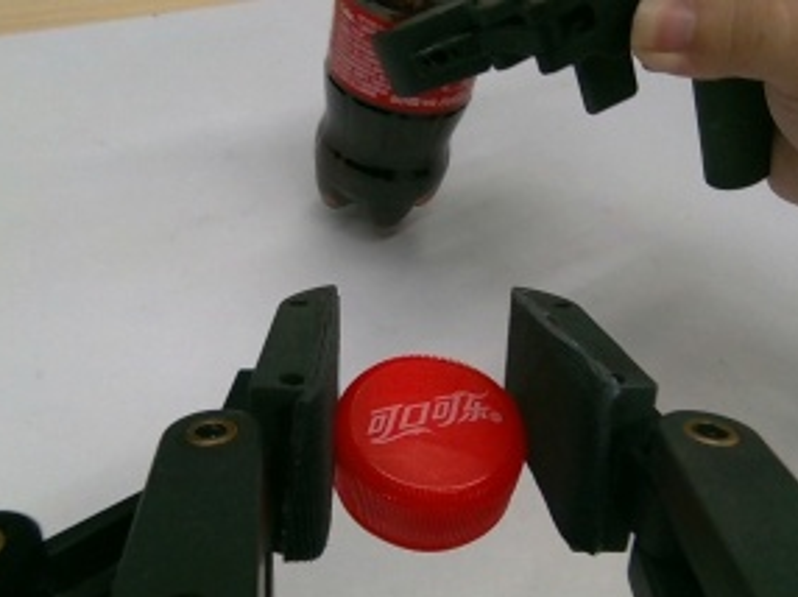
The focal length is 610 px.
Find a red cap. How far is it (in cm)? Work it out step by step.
Location: (428, 450)
Edge pixels: (431, 355), (431, 550)
Size in the image = 550 − 355 = 195 px
Physical size ≈ 3.1 cm
Distance from the camera = focal length × physical size ÷ size in the image = 610 × 3.1 ÷ 195 = 9.7 cm
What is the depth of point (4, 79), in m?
0.309
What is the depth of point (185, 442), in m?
0.071
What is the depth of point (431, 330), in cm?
27.4
